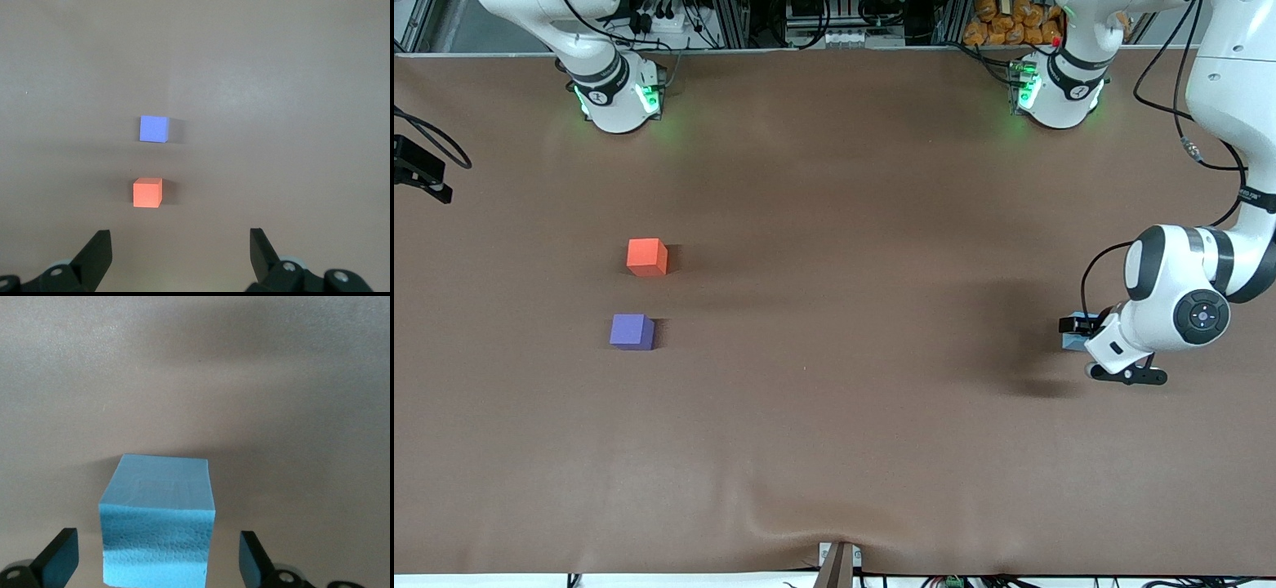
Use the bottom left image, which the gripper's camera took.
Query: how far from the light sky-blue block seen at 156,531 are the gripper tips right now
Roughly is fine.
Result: 3 cm.
